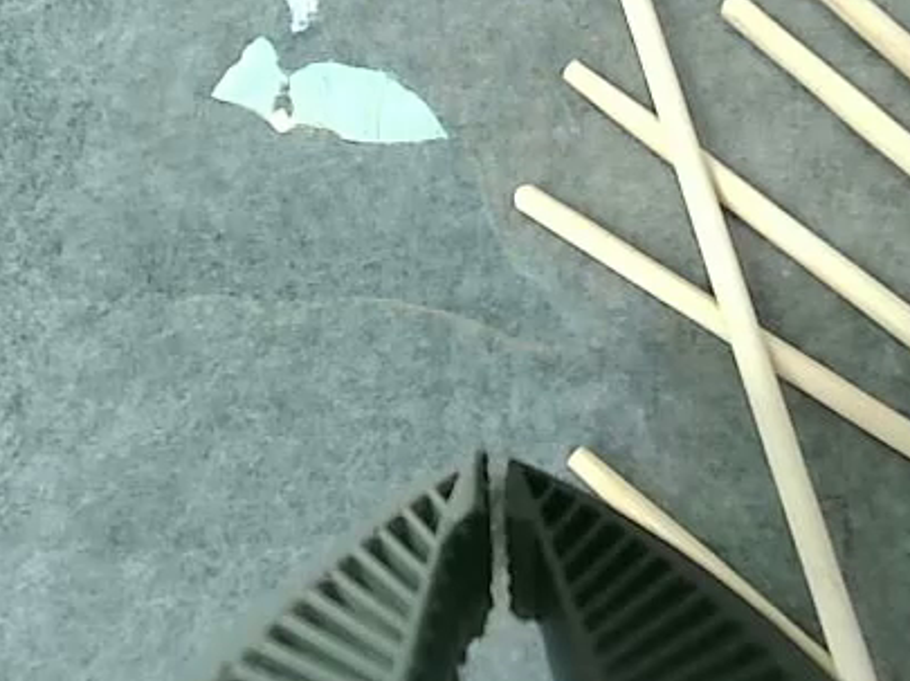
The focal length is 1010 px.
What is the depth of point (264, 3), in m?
0.204
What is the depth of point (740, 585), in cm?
16.2
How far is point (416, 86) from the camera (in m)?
0.193
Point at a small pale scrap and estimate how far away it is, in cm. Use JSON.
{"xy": [358, 104], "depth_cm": 19.5}
